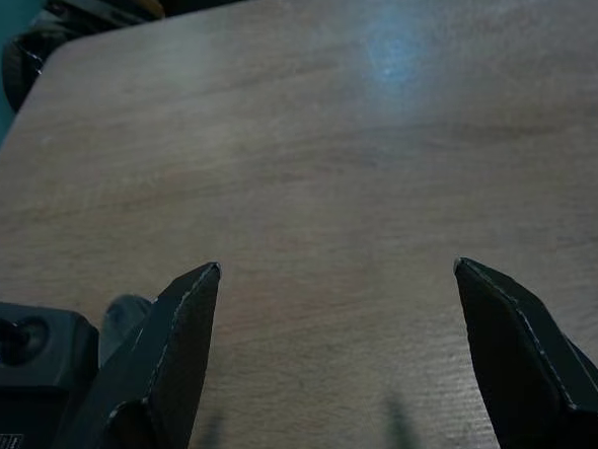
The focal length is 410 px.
Query: Need depth of point (288, 58) from the camera.
Result: approx. 31.1 centimetres
Query: What distance separates point (43, 200) from the camera?
Result: approx. 27.3 centimetres
Query: Checking: how far is point (382, 148) from my camera right now?
Result: approx. 24.2 centimetres
Query: Would point (521, 194) be more than 40 centimetres from the camera in this shot?
Result: no
Query: Tell me the distance from the viewpoint to point (54, 118).
Result: approx. 32.5 centimetres
Query: What's the range from the camera to point (349, 416)?
Result: approx. 16.3 centimetres
Query: How far does the camera sit from point (313, 341)?
Result: approx. 18.3 centimetres
